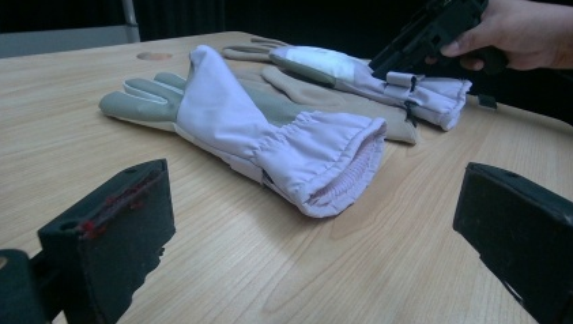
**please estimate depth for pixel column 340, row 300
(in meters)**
0.141 meters

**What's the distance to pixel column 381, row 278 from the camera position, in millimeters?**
153 millimeters

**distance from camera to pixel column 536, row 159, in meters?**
0.274 meters

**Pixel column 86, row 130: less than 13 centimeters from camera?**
no

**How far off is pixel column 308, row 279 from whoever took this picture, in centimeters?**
14.8 centimeters

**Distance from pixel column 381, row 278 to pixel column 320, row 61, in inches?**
10.8 inches

